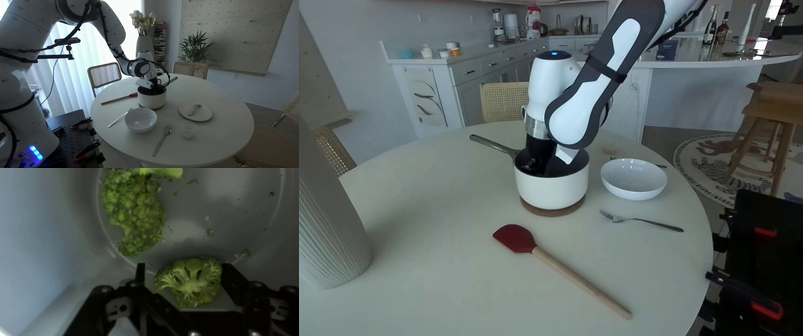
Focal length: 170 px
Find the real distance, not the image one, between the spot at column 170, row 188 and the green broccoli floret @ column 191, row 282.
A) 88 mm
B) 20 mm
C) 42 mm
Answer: A
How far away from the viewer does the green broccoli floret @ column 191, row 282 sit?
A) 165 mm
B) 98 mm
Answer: A
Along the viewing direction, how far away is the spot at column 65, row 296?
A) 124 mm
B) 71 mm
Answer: A
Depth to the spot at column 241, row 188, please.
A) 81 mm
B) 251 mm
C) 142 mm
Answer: C
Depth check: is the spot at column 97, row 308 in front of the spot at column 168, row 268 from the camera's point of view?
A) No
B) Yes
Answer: B
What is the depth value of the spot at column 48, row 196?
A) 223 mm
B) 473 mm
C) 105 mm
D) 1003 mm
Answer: C
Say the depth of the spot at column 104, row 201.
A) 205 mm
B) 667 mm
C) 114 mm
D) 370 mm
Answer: C
